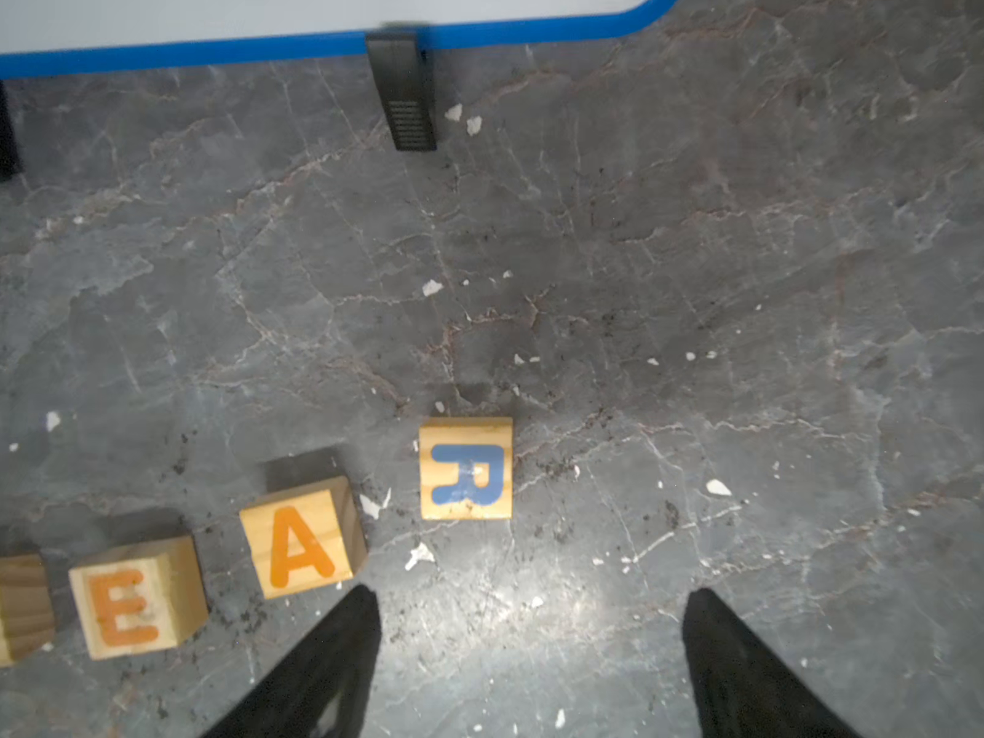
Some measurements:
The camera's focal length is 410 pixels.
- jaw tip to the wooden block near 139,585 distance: 5 in
